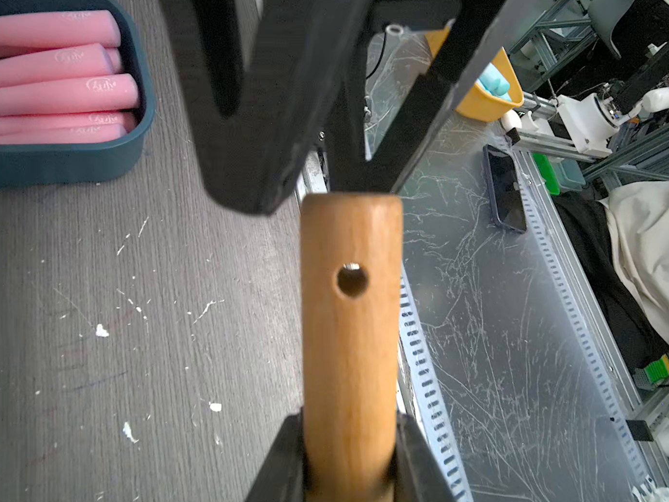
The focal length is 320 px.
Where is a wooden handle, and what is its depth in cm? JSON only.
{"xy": [346, 317], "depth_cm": 5.8}
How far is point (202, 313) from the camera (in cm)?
29.0
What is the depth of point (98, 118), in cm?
27.3
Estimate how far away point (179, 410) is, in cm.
25.7
